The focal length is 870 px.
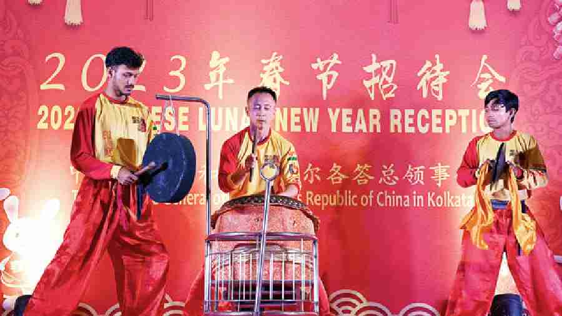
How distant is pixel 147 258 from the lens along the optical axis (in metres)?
6.11

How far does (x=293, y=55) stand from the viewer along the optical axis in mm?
7055

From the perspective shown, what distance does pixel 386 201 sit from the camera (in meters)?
6.95

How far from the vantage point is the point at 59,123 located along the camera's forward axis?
270 inches

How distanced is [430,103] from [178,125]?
2.05 meters

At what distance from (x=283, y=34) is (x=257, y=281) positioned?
113 inches

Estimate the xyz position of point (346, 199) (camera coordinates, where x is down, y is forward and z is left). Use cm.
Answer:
(33, 693, -52)

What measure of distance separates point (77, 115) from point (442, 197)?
2914mm

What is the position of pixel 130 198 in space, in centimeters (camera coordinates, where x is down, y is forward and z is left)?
(29, 609, 105)

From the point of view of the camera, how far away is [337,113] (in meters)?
7.02

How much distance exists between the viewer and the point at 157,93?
22.7 feet

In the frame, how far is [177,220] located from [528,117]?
116 inches

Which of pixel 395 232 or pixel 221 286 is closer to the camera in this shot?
pixel 221 286

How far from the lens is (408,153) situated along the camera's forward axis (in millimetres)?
7016

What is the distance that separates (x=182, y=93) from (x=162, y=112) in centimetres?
25

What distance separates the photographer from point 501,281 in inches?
269

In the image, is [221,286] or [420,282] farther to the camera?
[420,282]

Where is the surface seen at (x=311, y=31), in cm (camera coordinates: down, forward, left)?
(-103, 708, -25)

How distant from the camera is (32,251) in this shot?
21.8 ft

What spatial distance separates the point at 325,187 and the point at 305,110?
2.09ft

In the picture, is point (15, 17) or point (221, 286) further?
point (15, 17)
